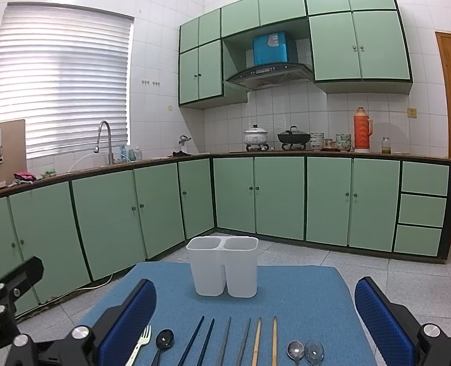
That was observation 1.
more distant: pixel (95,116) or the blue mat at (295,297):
pixel (95,116)
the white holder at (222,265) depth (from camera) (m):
0.5
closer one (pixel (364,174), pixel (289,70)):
pixel (364,174)
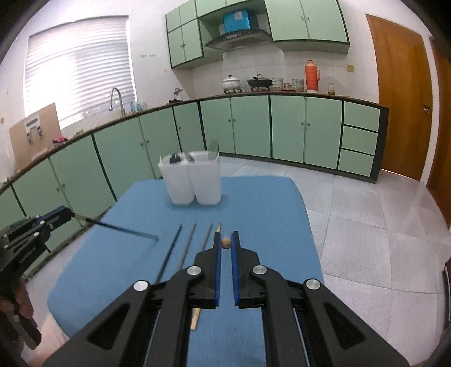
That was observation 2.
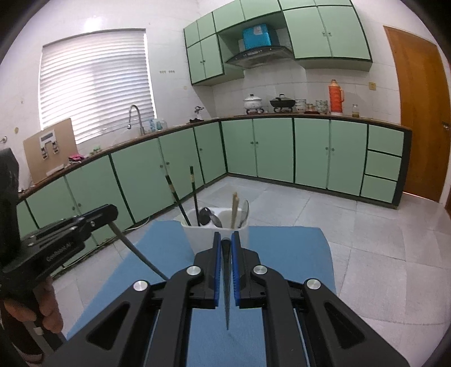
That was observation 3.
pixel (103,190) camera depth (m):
1.2
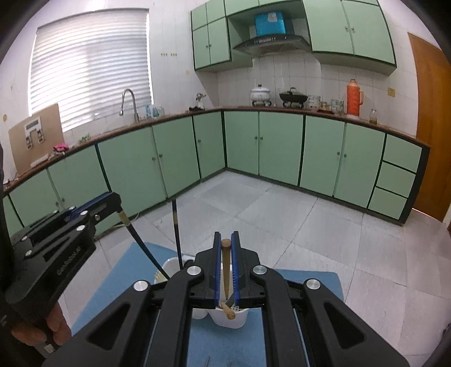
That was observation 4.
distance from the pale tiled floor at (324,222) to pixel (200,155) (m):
1.4
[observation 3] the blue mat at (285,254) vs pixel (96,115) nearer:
blue mat at (285,254)
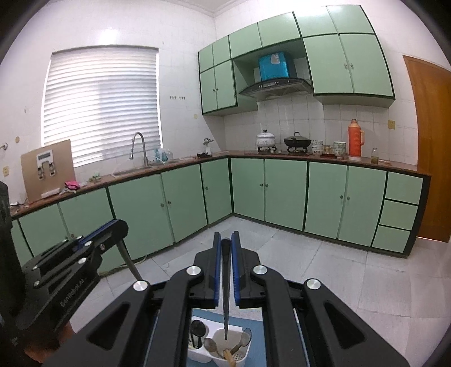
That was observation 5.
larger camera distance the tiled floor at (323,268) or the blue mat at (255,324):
tiled floor
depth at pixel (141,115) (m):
1.7
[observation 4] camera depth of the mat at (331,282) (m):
0.3
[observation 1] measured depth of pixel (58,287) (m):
1.2
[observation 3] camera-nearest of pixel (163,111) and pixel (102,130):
pixel (102,130)
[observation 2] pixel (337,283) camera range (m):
0.6
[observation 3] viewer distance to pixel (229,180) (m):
2.3
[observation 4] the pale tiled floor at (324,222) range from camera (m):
1.2
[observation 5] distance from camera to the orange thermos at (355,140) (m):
1.1
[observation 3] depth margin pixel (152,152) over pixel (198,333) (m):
1.2
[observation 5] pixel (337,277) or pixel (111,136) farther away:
pixel (111,136)
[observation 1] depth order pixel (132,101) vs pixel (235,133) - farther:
pixel (235,133)
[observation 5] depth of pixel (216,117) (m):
2.6
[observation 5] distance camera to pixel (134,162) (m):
1.8
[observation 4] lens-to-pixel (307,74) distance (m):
1.5
